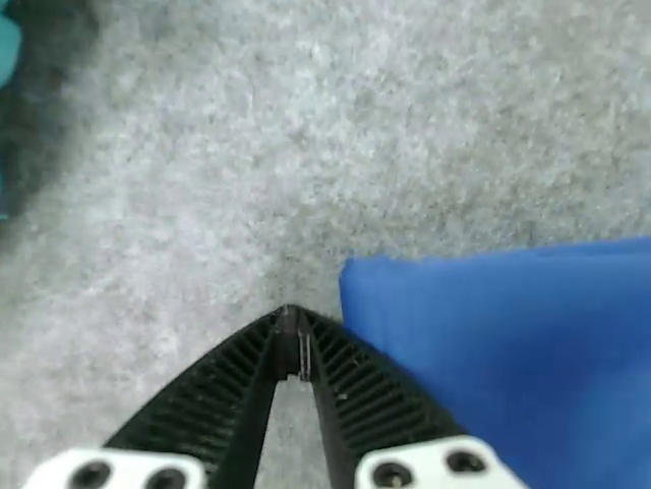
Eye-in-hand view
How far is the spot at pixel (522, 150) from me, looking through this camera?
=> 111 millimeters
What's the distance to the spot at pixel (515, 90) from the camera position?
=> 109 millimeters
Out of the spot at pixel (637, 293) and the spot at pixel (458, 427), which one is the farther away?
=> The spot at pixel (637, 293)
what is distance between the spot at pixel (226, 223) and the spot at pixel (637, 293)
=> 98 millimeters
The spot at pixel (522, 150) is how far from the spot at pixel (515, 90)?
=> 14 millimeters
